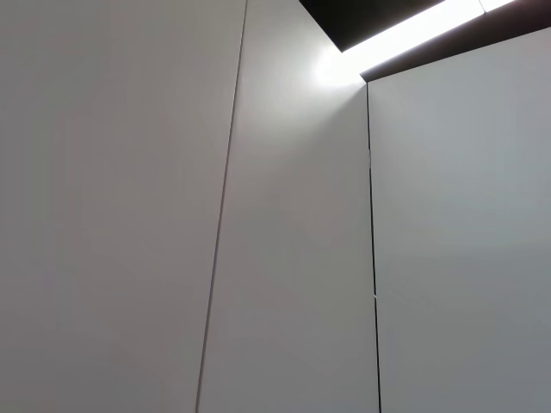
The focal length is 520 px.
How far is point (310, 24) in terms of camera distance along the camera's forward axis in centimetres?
95.6

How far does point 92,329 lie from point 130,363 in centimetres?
5.1

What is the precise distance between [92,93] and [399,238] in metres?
0.664

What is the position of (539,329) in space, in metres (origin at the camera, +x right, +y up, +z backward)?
(0.396, -0.177, -0.778)

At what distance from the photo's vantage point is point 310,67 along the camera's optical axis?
92.1 centimetres

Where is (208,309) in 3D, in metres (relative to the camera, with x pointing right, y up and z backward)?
(-0.067, -0.110, -0.575)

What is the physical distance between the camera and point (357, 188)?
1009 mm

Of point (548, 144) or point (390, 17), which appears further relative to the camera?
point (390, 17)

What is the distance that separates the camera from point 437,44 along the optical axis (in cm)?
297.4

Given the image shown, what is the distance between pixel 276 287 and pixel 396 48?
2.573m

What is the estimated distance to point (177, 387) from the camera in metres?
0.511

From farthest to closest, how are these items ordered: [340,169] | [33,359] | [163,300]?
[340,169] > [163,300] > [33,359]

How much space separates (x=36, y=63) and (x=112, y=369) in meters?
0.269

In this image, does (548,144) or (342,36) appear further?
(342,36)

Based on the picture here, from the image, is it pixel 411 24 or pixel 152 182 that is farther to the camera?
pixel 411 24

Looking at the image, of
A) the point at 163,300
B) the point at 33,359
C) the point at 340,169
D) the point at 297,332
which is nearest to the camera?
the point at 33,359

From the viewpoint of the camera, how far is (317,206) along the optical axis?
847 mm

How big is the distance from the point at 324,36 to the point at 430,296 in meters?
0.519

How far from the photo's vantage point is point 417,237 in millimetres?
962

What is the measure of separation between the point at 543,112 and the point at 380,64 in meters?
2.463

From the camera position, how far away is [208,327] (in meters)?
0.567

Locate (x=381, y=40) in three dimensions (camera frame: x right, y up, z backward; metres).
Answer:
(0.624, 0.938, -2.943)

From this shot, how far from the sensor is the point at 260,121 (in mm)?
743
